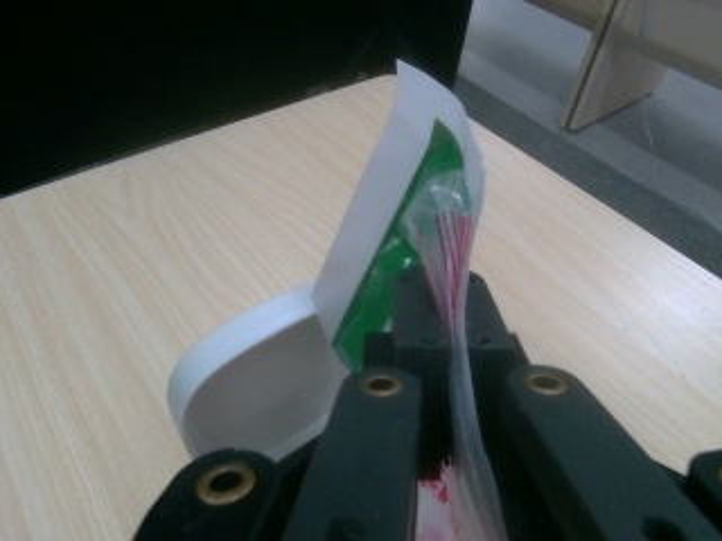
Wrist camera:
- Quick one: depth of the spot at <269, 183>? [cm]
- 45.6 cm
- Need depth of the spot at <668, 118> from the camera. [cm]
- 190.4 cm
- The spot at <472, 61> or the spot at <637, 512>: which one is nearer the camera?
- the spot at <637, 512>
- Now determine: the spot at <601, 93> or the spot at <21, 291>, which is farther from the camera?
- the spot at <601, 93>
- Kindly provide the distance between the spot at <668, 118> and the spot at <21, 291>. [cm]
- 223.2 cm
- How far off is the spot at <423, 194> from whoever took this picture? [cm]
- 11.2 cm
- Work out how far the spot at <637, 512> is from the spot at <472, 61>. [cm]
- 233.4 cm
